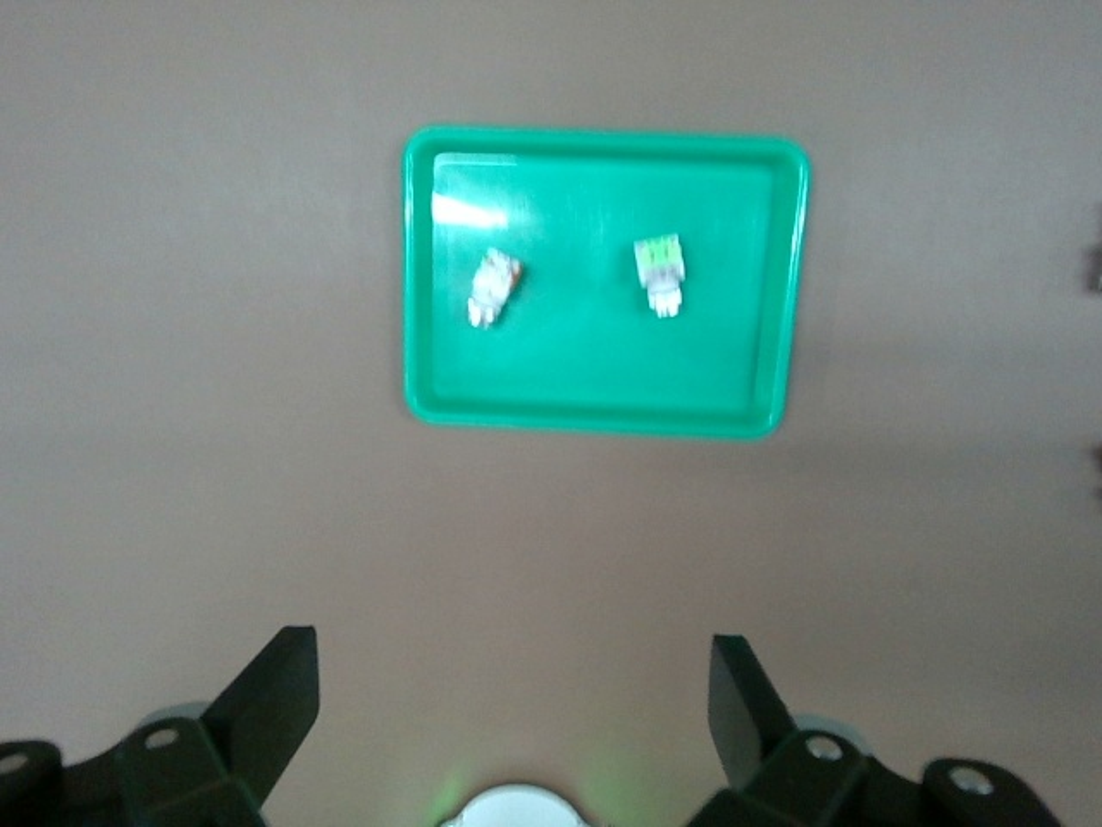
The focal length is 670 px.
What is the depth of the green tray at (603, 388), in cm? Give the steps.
Physical size ~ 33.9 cm
Opposite edges: (403, 275), (797, 289)
Size in pixels = sqrt((797 - 403)**2 + (289 - 275)**2) = 394 px
Depth = focal length * physical size / size in pixels = 670 * 33.9 / 394 = 57.6 cm
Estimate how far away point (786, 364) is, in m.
0.58
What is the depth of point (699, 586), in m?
0.66
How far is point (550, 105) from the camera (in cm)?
56.1
